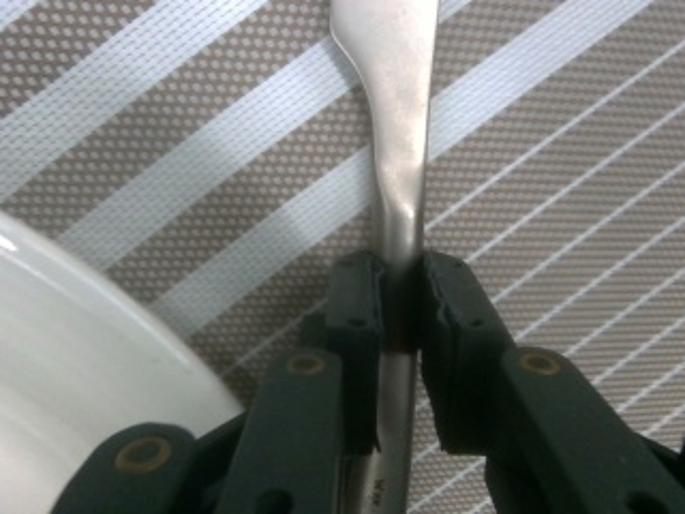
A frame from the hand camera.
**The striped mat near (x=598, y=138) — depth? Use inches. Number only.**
4.3

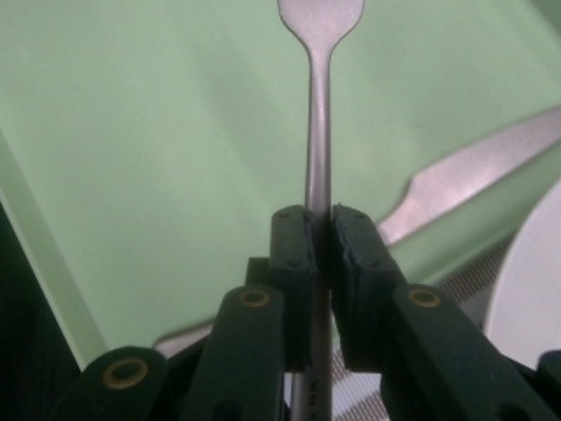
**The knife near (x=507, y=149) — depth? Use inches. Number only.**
6.7

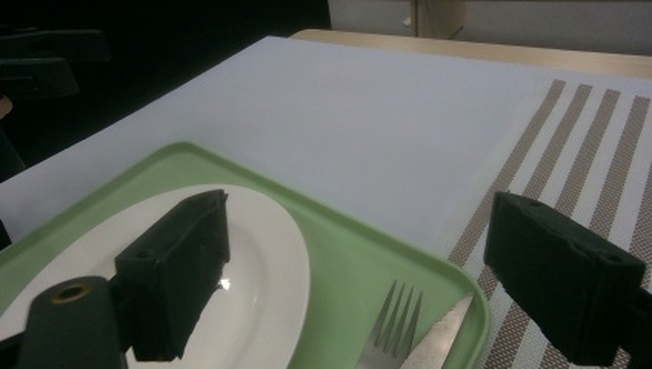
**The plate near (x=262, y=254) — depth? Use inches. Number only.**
9.3

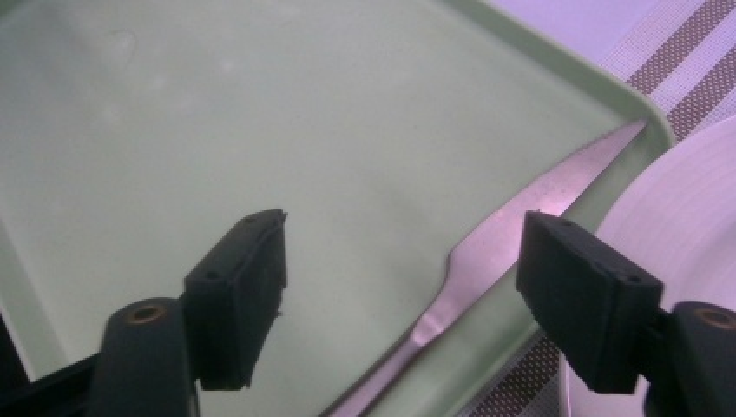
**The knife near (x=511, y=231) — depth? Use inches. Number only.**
6.1

